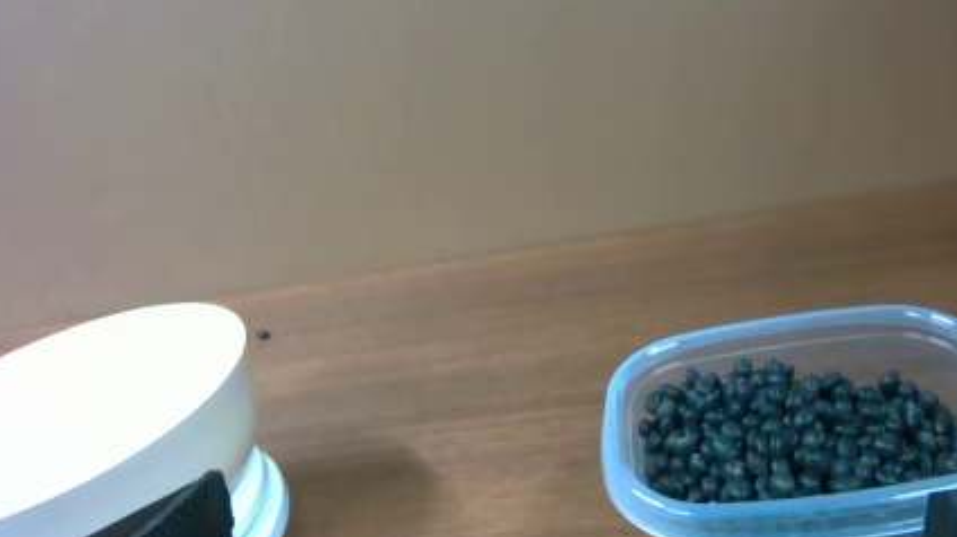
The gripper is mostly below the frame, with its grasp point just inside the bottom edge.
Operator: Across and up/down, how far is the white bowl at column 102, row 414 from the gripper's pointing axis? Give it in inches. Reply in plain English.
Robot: To center the white bowl at column 102, row 414 on the tool axis, the gripper moves 10.7 inches left and 7.0 inches down.
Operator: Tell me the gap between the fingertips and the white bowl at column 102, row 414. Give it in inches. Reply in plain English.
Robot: The white bowl is located 16.3 inches from the end effector's fingertips.
